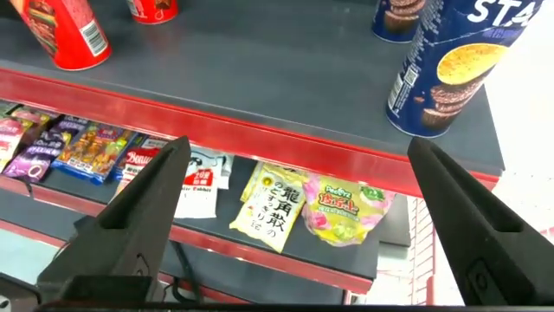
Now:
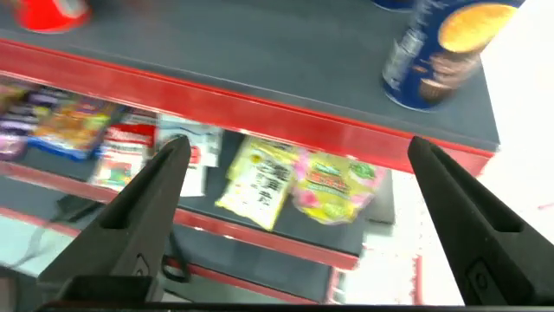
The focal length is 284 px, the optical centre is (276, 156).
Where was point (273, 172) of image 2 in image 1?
[283, 193]
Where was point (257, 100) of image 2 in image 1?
[268, 129]
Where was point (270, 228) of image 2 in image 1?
[281, 250]
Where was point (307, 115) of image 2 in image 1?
[315, 143]
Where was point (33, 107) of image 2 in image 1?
[61, 134]
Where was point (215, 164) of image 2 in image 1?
[227, 186]
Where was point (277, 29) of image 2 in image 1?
[287, 62]
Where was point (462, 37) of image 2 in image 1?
[457, 72]
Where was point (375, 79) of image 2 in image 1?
[380, 107]
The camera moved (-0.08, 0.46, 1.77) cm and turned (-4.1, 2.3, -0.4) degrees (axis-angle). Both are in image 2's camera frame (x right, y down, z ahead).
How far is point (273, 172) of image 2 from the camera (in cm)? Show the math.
Match in image 1: (283, 193)
Lens distortion: small
Without the rotation = (283, 193) rotated by (4.1, -2.3, 0.4) degrees = (271, 172)
Shift in x = 271 - 273 = -2 px, too small to triangulate
Estimated depth ≈ 67.2 cm
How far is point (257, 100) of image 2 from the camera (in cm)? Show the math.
Match in image 1: (268, 129)
Lens distortion: small
Without the rotation = (268, 129) rotated by (4.1, -2.3, 0.4) degrees = (257, 108)
Shift in y = 108 - 100 = 8 px, too small to triangulate
Estimated depth ≈ 26.8 cm
